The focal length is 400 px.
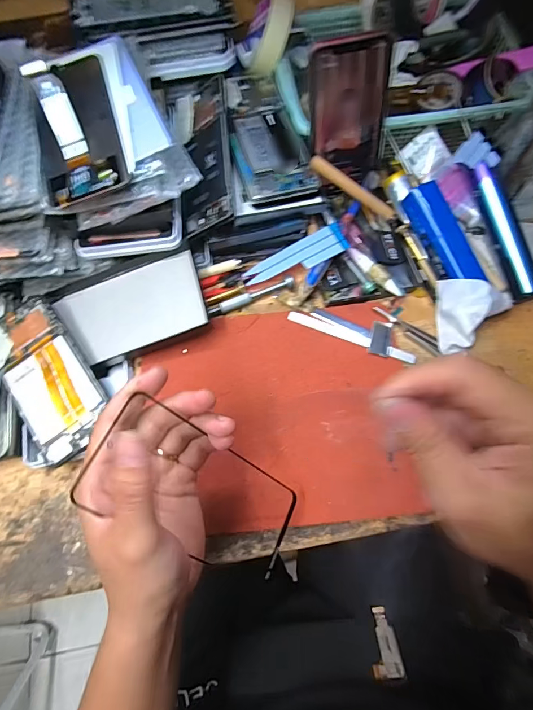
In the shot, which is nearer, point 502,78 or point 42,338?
point 42,338

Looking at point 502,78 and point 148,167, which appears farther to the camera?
point 502,78

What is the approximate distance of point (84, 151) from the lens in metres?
0.327

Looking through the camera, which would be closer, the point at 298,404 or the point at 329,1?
the point at 298,404

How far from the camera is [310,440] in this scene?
36.3 cm

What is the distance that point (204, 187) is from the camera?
39.0 centimetres

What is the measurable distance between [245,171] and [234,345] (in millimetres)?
171

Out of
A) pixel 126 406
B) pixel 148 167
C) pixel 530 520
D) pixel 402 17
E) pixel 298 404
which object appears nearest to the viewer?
pixel 530 520

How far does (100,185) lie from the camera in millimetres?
314

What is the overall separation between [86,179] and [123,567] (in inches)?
11.13

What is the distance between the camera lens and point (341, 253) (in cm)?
39.6

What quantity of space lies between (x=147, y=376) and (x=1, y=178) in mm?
217

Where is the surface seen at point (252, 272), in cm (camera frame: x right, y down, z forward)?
(-1.5, -8.7, 42.3)

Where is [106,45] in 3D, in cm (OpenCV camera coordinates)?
(-14.6, -28.2, 36.2)

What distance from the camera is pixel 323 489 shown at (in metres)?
0.349

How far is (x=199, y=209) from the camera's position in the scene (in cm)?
39.2

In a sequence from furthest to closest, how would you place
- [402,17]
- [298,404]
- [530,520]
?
[402,17] → [298,404] → [530,520]

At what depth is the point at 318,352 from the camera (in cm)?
39.3

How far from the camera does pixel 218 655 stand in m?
0.404

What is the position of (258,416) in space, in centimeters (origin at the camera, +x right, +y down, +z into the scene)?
(-0.8, 5.7, 37.2)

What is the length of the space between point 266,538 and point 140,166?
12.77 inches

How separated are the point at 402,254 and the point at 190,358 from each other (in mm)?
246

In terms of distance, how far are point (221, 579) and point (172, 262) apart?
0.344 meters
